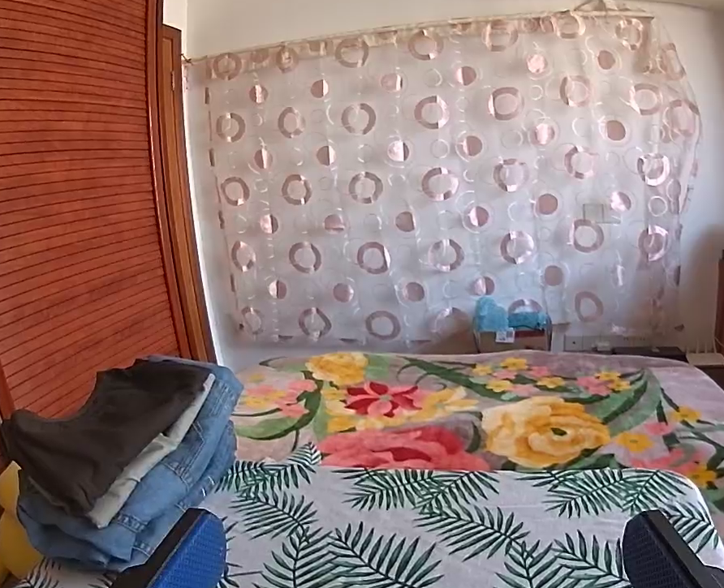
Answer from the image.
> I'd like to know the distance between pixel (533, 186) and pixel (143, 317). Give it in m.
1.56 m.
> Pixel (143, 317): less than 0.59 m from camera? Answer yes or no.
No.
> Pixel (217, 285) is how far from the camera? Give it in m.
2.52 m.
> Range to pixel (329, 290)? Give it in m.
2.40 m.
